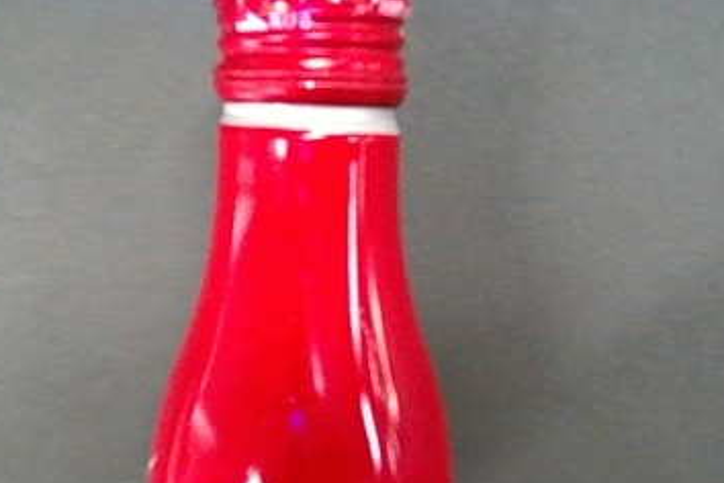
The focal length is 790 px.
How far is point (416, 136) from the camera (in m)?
0.149
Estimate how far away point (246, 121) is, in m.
0.108
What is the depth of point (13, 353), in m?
0.163
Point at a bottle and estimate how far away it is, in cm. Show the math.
Pixel: (301, 481)
Edges: (164, 401), (440, 401)
Apparent size = 440 - 164 = 276 px
Physical size ~ 4.2 cm
Distance = focal length * physical size / apparent size = 790 * 4.2 / 276 = 12.0 cm
